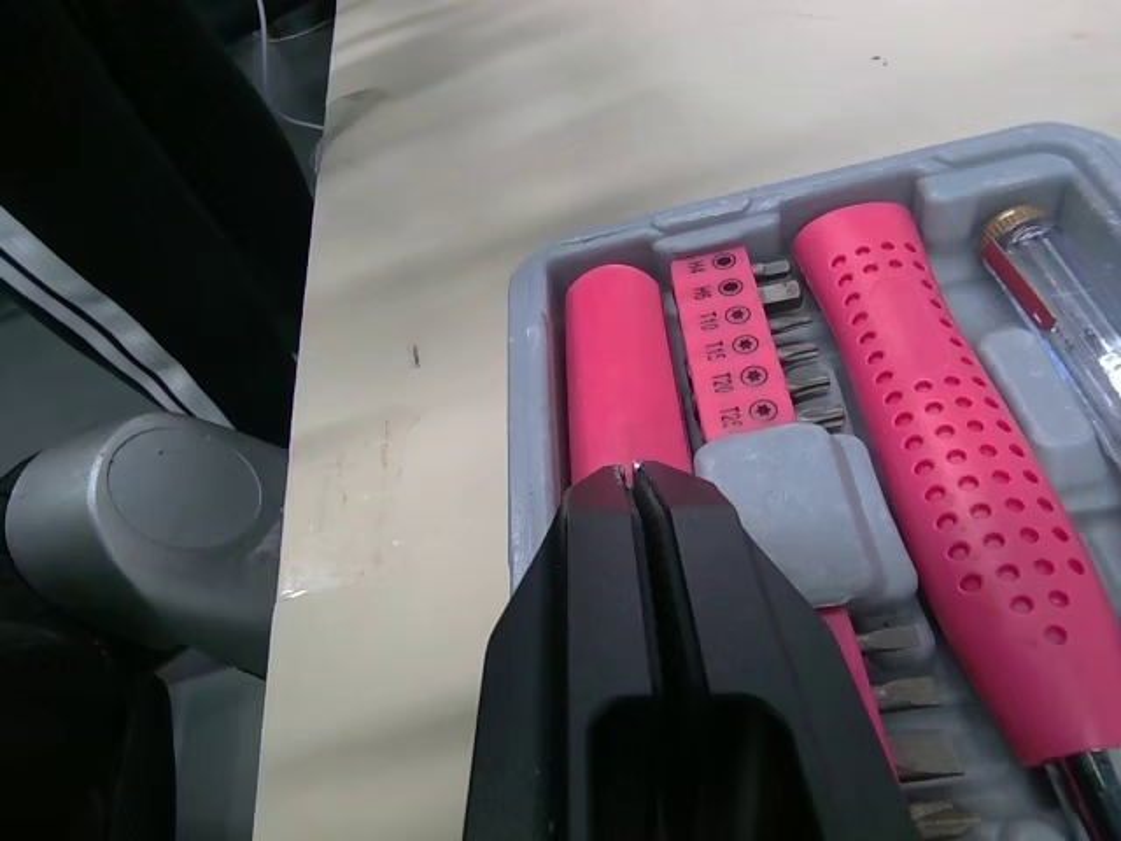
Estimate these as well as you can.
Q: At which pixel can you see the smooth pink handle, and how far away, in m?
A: <622, 375>, 0.129 m
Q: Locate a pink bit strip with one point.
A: <745, 342>
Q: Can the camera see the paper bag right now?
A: nope
